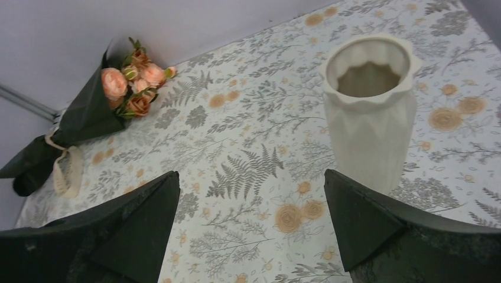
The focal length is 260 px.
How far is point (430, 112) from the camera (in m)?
0.392
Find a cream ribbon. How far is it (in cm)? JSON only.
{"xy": [68, 191], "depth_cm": 64.7}
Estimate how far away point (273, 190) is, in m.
0.435
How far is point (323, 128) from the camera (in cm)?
45.1
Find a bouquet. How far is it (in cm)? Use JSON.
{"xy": [115, 97], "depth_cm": 60.3}
